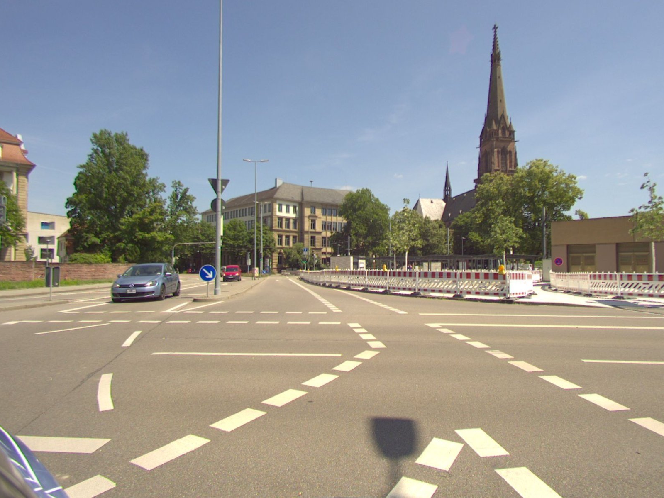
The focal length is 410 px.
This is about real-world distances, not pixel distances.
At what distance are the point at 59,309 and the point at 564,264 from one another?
29.5m

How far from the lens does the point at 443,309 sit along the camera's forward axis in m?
12.4

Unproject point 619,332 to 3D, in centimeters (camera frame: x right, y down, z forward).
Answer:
(572, 161, 802)

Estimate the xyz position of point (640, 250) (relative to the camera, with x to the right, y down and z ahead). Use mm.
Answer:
(19797, 55, 25780)

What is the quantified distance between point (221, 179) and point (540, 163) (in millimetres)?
70047

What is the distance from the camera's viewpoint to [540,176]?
70.6 meters

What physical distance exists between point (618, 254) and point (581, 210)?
162ft

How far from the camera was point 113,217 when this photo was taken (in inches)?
2622

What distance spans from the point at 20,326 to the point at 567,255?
100.0 feet

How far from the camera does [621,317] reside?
32.6 feet

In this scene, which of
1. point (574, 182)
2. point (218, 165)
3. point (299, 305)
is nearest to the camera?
point (299, 305)

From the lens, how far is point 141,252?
60768 millimetres

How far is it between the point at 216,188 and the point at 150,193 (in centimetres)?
5760

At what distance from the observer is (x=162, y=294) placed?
16475mm

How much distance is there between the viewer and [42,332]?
337 inches

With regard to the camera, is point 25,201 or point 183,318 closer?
point 183,318

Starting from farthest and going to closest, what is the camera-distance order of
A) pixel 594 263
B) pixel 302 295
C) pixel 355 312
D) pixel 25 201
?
pixel 25 201, pixel 594 263, pixel 302 295, pixel 355 312

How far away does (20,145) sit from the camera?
58731 millimetres

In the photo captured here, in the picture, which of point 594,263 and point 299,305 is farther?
point 594,263

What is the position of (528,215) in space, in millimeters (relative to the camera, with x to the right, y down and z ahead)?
(35760, -5898, 73841)

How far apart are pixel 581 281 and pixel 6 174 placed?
6775 cm

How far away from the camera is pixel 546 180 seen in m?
75.2

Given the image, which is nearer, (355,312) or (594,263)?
(355,312)
